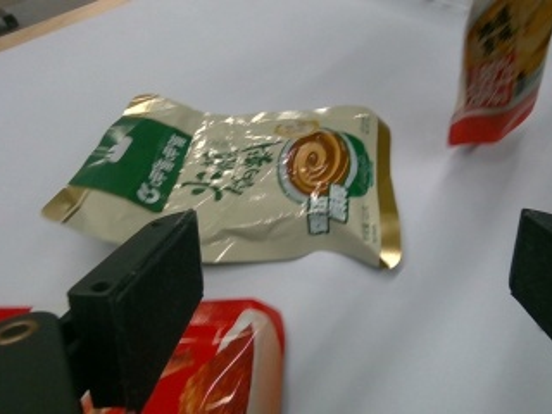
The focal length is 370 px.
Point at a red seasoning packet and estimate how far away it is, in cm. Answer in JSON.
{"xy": [509, 23], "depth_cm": 17.7}
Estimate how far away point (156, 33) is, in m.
0.36
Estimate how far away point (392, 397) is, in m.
0.15
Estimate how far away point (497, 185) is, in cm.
22.2
